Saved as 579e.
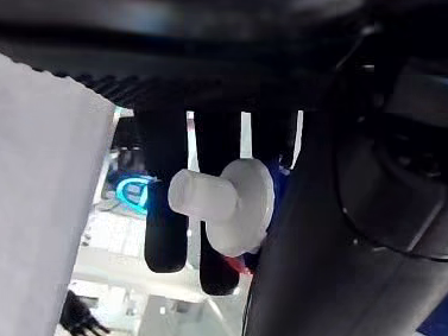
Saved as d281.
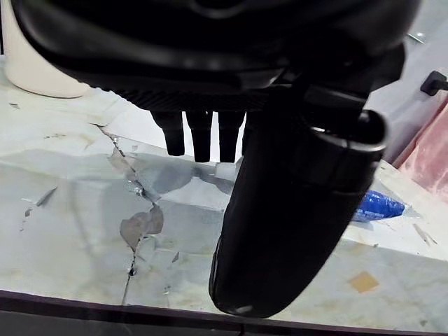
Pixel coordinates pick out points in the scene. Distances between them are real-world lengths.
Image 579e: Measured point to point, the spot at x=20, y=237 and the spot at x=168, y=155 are 38 centimeters apart.
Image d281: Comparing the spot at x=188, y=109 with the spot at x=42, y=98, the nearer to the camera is the spot at x=188, y=109.
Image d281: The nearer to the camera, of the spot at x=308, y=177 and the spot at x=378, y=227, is the spot at x=308, y=177.
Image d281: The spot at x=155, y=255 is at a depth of 18 centimeters.
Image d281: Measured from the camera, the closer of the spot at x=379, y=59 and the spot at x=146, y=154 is the spot at x=379, y=59.
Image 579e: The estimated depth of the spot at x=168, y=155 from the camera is 13 centimeters.
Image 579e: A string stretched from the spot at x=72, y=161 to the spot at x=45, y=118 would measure 5 centimeters.
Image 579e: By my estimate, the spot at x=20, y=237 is 44 centimeters from the camera.
